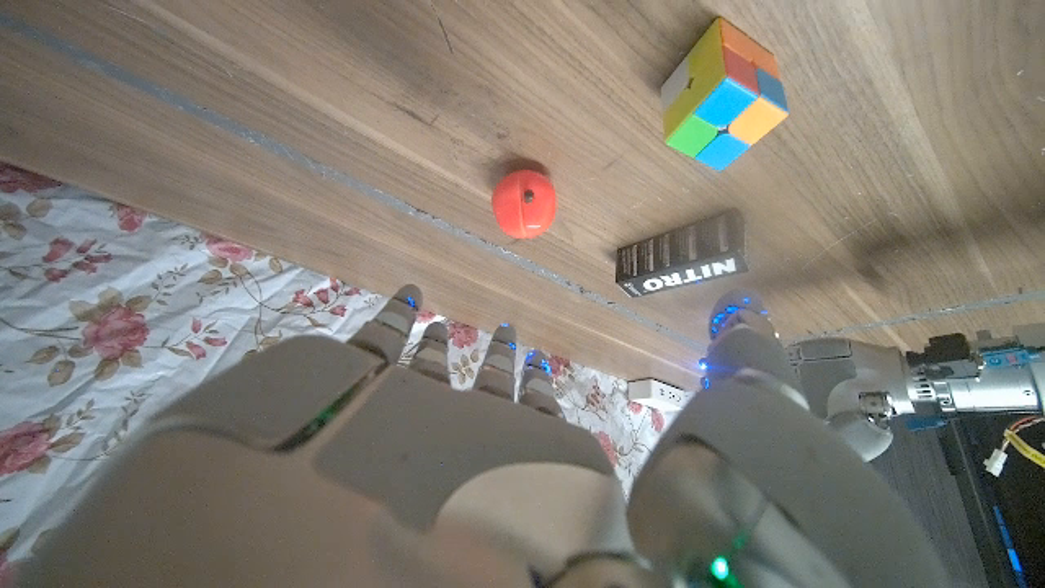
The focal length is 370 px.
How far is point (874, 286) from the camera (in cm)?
44.1
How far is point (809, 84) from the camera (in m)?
0.243
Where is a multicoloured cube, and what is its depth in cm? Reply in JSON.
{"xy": [724, 93], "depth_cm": 20.4}
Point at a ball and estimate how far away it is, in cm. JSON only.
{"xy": [523, 200], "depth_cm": 31.4}
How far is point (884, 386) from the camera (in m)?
0.358
